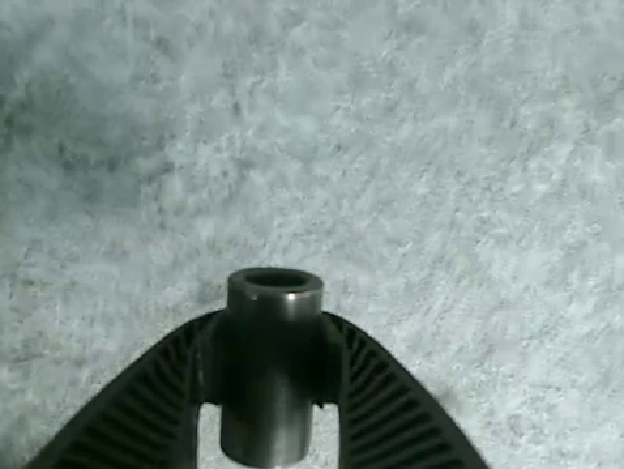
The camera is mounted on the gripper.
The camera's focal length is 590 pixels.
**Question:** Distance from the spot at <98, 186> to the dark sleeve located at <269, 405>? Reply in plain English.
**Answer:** Close to 10.2 cm.

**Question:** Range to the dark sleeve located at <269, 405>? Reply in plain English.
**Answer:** 11.9 cm.

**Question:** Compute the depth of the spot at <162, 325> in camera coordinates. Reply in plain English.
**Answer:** It's roughly 19.6 cm from the lens.

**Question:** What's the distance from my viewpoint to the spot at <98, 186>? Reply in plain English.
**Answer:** 18.6 cm, roughly.

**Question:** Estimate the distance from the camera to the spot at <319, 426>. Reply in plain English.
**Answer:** Somewhere near 21.2 cm.

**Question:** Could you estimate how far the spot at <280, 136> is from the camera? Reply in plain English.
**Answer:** It's about 19.2 cm away.

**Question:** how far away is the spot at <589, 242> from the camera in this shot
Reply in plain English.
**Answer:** Estimated at 21.8 cm.

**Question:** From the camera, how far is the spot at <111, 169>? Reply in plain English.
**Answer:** Depth: 18.5 cm.

